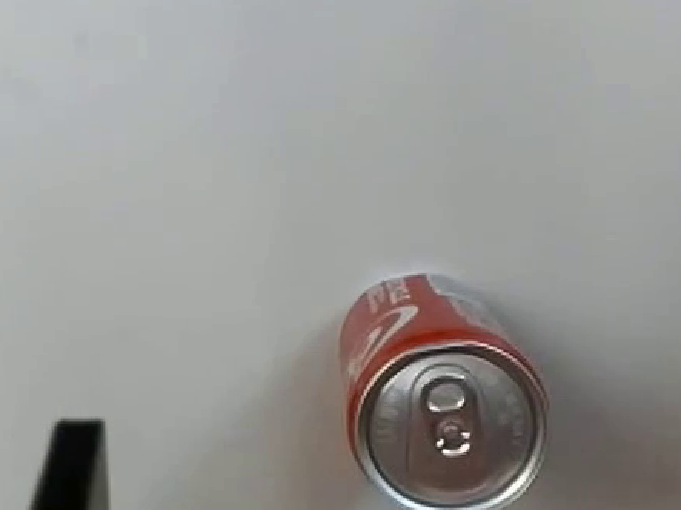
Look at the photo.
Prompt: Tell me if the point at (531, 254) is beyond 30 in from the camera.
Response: no

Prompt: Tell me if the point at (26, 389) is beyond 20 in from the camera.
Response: no

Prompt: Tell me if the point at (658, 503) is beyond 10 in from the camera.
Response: yes

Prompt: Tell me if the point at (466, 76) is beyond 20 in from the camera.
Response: no

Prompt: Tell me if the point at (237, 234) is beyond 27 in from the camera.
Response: no

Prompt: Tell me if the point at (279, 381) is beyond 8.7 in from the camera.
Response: yes

